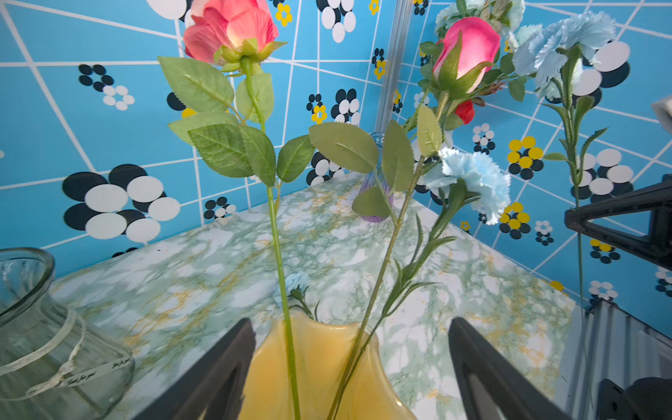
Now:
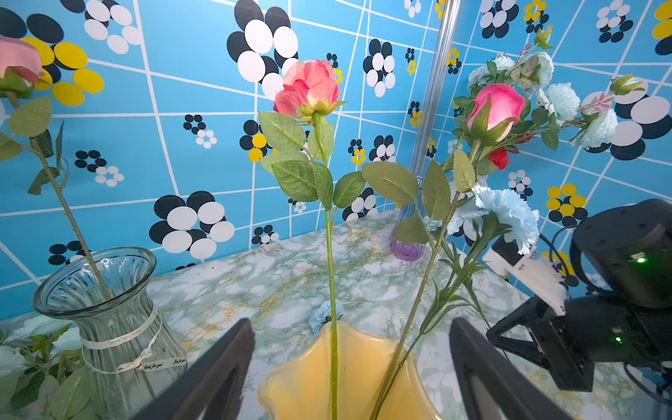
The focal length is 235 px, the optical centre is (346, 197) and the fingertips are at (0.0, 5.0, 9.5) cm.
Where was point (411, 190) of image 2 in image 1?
[370, 156]
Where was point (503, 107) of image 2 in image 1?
[476, 48]
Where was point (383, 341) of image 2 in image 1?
[343, 328]
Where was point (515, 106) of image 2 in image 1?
[490, 48]
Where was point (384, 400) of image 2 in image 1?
[347, 384]
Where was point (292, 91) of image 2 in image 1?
[205, 25]
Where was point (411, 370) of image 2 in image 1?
[373, 355]
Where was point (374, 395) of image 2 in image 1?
[337, 379]
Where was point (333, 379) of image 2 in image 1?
[291, 371]
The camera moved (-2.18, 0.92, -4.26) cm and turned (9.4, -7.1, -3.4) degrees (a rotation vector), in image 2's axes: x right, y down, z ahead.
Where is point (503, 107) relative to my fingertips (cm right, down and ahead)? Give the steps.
In image 1: (476, 48)
Lens distortion: small, but non-square pixels can throw off triangulation
Estimated depth ≈ 23.1 cm
Right of the camera ≈ 15.3 cm
Down from the camera ≈ -8.3 cm
Offset = (right, down, depth) - fingertips = (15.3, -8.3, 23.1) - (0.0, 5.0, 9.5) = (15.3, -13.3, 13.6) cm
Between the fingers? no
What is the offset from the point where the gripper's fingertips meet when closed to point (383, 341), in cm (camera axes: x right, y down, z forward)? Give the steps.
In image 1: (343, 328)
Lens distortion: small
Without the rotation = (343, 328) rotated by (-9.4, 7.1, 3.4) degrees = (364, 385)
Disparity in y = 385 - 341 = 44 px
Pixels from centre = 385 - 197 = 188 px
Depth = (focal length · move down - pixels from centre · move ahead) / disparity = (235 · 0.92 - 188 · (-4.26)) / 44 = (216.2 - (-800.88)) / 44 = 1017.08 / 44 = 23.1 cm
Right of the camera ≈ 3.6 cm
Down from the camera ≈ 13.2 cm
Offset = (right, down, depth) - fingertips = (3.6, 13.2, 23.1) - (0.0, 5.0, 9.5) = (3.6, 8.2, 13.6) cm
Between the fingers? no
